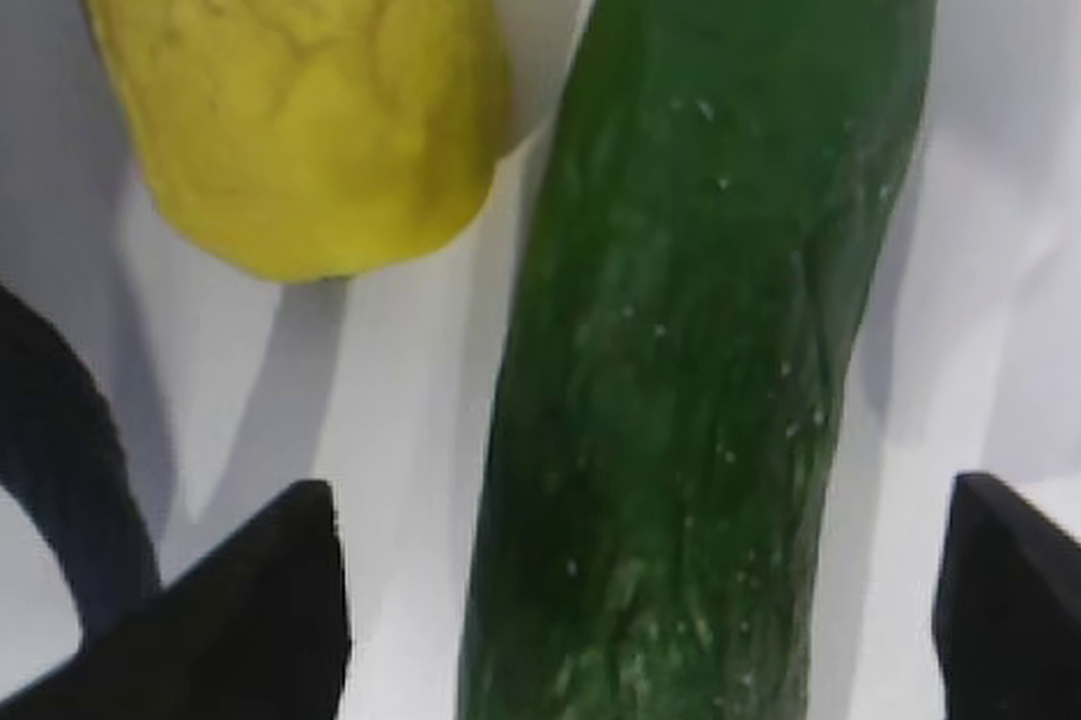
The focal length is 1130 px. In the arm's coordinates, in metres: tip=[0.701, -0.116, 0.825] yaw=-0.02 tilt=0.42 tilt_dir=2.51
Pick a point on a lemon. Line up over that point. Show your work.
Lemon: pixel (281, 28)
Where the gripper would land: (633, 553)
Error right in the image ≈ -0.034 m
Error up in the image ≈ 0.054 m
Image right, in the arm's axes = (cos(yaw), sin(yaw)) = (cos(-0.02), sin(-0.02)) = (1.000, -0.020)
Image up, in the arm's axes = (-sin(yaw), cos(yaw)) = (0.020, 1.000)
Move = error right × image right + error up × image up = -0.034 × (1.000, -0.020) + 0.054 × (0.020, 1.000) = (-0.033, 0.055) m
New position = tip + move = (0.701, -0.116) + (-0.033, 0.055) = (0.668, -0.061) m
Length of the move = √((-0.033)² + 0.055²) = 0.064 m
Lined up to begin with (within 0.02 m)? 0.064 ≥ 0.02, so no
